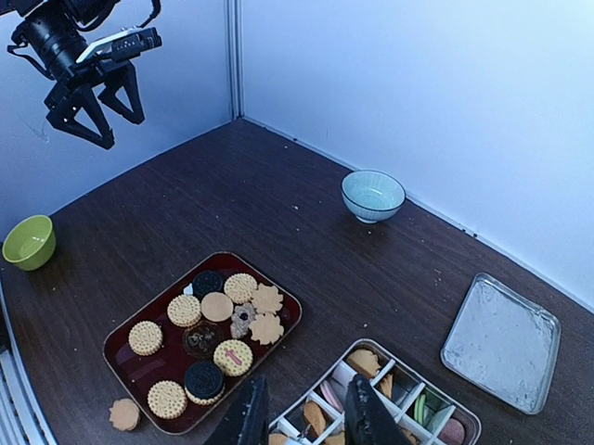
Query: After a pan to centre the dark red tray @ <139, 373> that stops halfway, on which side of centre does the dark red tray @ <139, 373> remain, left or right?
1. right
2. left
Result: 2. left
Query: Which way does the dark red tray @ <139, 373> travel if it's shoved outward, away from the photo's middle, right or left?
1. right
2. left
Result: 2. left
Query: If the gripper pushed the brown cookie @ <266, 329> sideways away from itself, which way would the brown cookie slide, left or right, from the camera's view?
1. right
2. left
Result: 2. left
